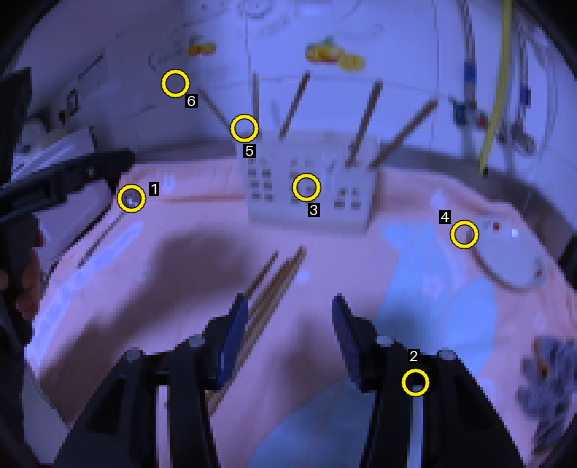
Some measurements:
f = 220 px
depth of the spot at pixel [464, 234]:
30.6 centimetres.
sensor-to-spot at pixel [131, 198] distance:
43.9 centimetres.
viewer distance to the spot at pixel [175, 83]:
32.2 centimetres.
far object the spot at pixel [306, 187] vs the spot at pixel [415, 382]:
The spot at pixel [306, 187].
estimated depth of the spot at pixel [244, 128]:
37.8 centimetres.
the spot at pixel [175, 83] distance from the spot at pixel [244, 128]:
19.4 centimetres.
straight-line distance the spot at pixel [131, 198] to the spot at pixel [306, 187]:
43.9 centimetres.
